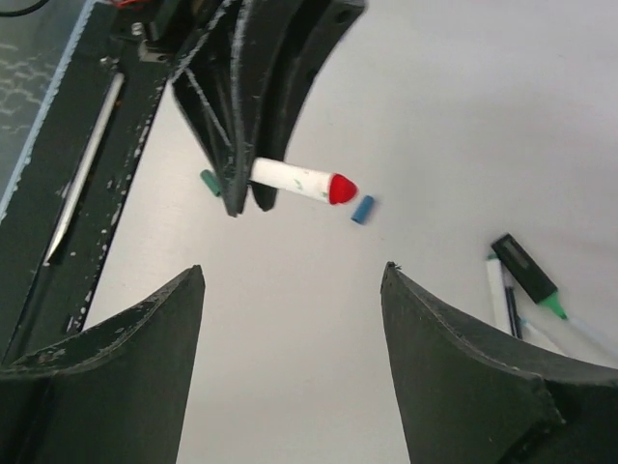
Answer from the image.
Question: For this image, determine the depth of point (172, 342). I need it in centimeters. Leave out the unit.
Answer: 10.8

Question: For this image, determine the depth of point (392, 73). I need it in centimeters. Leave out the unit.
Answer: 49.1

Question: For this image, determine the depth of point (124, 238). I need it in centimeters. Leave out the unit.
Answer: 43.4

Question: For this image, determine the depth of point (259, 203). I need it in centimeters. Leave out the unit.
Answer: 23.7

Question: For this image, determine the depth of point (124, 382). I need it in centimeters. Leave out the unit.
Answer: 7.9

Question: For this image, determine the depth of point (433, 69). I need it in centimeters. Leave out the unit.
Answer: 49.4

